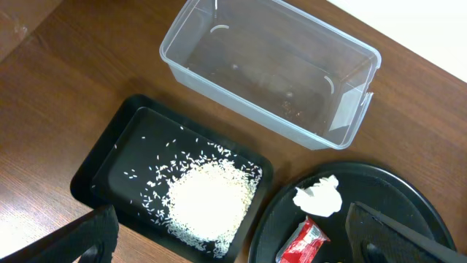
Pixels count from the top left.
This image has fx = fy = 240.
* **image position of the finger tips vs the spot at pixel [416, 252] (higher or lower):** higher
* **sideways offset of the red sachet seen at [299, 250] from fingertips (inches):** right 4
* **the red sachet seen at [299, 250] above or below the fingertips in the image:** below
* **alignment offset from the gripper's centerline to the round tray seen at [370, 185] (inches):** right 10, down 8
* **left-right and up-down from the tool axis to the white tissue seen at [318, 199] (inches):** right 5, down 8
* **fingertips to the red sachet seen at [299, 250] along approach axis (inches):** 7
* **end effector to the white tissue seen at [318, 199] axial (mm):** 223
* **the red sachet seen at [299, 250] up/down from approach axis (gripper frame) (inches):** down 11
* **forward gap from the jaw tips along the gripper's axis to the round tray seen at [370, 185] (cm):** 27
